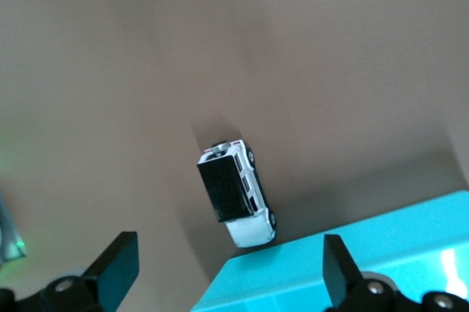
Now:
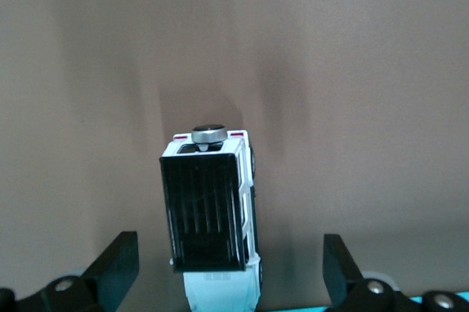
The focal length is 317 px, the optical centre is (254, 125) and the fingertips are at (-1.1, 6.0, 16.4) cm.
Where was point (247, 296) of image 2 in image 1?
[263, 231]
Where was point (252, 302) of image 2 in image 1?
[269, 235]
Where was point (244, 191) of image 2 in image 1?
[245, 173]
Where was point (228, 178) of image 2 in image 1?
[232, 168]
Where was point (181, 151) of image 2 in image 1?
[207, 159]
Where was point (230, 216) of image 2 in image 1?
[238, 187]
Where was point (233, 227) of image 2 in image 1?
[241, 193]
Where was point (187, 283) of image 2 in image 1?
[230, 229]
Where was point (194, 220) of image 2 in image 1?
[221, 192]
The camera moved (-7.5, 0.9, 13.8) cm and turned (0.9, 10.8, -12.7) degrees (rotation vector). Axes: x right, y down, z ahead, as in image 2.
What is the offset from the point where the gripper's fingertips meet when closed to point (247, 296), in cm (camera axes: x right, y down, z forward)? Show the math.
Match in image 1: (263, 231)
Lens distortion: small
With the camera's turn undone = (263, 231) rotated by (-0.9, -10.8, 12.7) degrees = (178, 231)
Shift in x = 178 - 247 = -69 px
Pixels from centre = 178 - 254 = -76 px
Depth = (focal length * move right - pixels from centre * move ahead) / shift = (317 * (-7.5) - (-76) * 13.8) / (-69) = (-2377.5 - (-1048.8)) / (-69) = -1328.7 / (-69) = 19.3 cm
Right of the camera = (x - centre x) * depth / focal length = (247 - 254) * 19.3 / 317 = -0.4 cm
Down from the camera = (y - centre y) * depth / focal length = (296 - 125) * 19.3 / 317 = 10.4 cm
Offset = (right, down, depth) - fingertips = (-0.4, 10.4, 19.3) - (-1.1, 6.0, 16.4) = (0.7, 4.4, 2.9) cm
Is that point where the fingertips would close? no
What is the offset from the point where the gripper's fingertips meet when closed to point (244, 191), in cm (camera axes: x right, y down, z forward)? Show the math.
Match in image 1: (245, 173)
Lens distortion: small
With the camera's turn undone = (245, 173) rotated by (-0.9, -10.8, 12.7) degrees = (173, 169)
Shift in x = 173 - 244 = -71 px
Pixels from centre = 173 - 254 = -81 px
Depth = (focal length * move right - pixels from centre * move ahead) / shift = (317 * (-7.5) - (-81) * 13.8) / (-71) = (-2377.5 - (-1117.8)) / (-71) = -1259.7 / (-71) = 17.7 cm
Right of the camera = (x - centre x) * depth / focal length = (244 - 254) * 17.7 / 317 = -0.6 cm
Down from the camera = (y - centre y) * depth / focal length = (191 - 125) * 17.7 / 317 = 3.7 cm
Offset = (right, down, depth) - fingertips = (-0.6, 3.7, 17.7) - (-1.1, 6.0, 16.4) = (0.5, -2.3, 1.3) cm
Is that point where the fingertips would close? no
